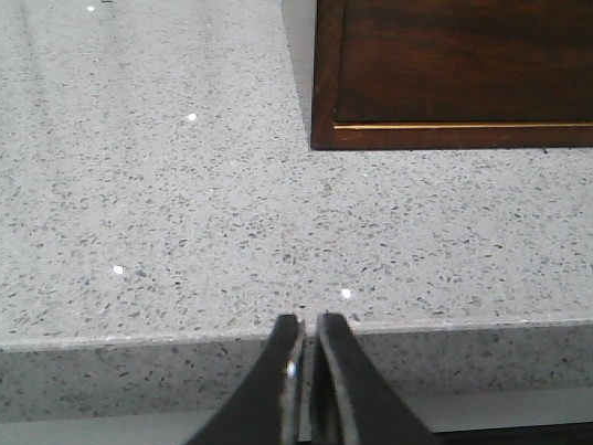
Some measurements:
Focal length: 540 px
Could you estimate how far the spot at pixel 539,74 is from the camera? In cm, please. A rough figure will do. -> 26 cm
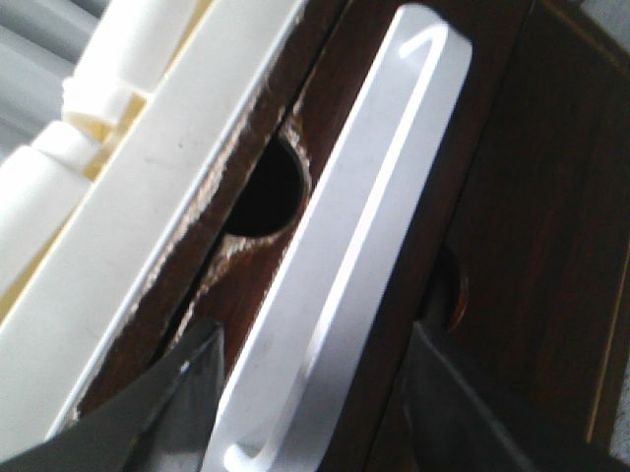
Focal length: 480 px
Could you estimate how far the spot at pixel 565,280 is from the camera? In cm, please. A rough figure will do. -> 22 cm
